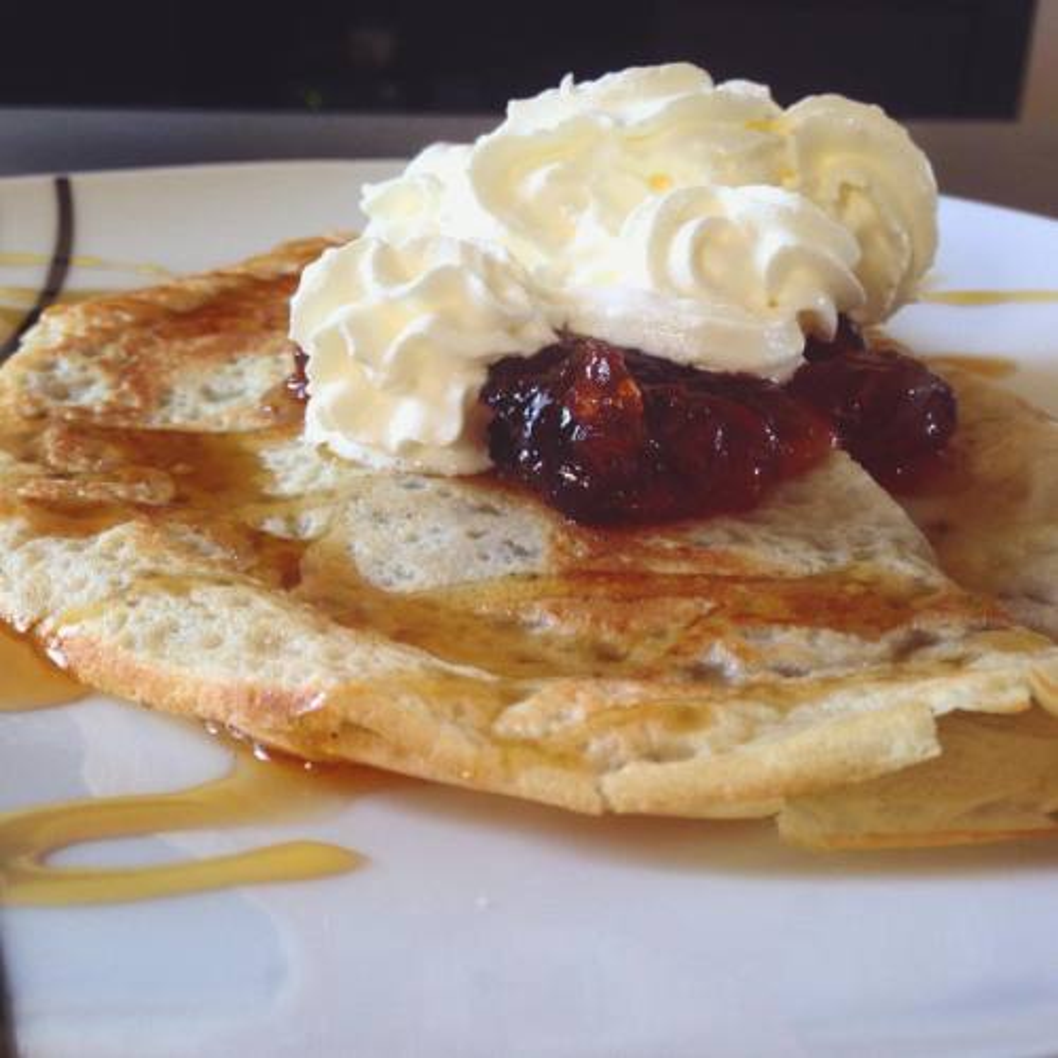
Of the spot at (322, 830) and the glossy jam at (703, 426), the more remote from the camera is the glossy jam at (703, 426).
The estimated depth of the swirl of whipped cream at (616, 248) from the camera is 0.289 m.
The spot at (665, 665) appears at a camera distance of 0.243 m.
